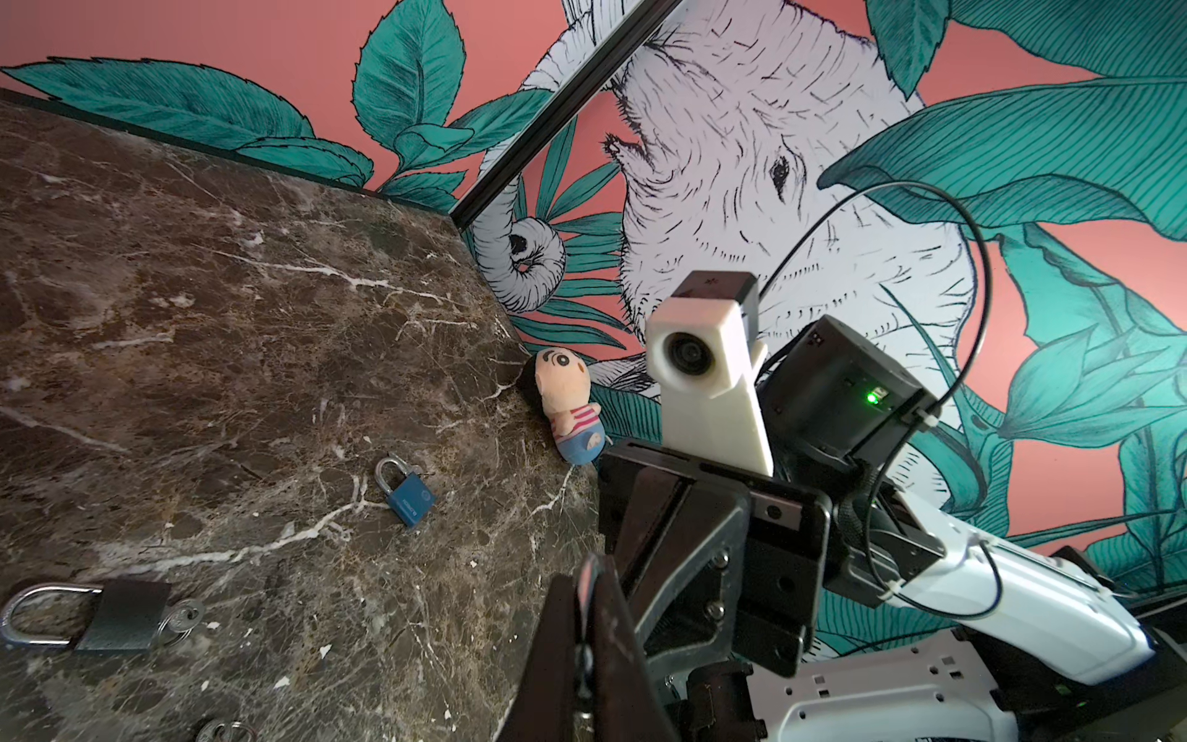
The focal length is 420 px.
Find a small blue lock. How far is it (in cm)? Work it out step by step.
Pixel: (410, 498)
Edge pixels: (378, 462), (424, 514)
Apparent size = √((424 - 378)² + (514 - 462)²) = 69 px
Physical size ≈ 6.5 cm
Distance = focal length · physical size / apparent size = 420 · 6.5 / 69 = 39.6 cm
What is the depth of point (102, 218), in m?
0.322
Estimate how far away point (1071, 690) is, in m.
0.274
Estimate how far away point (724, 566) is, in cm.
16.2
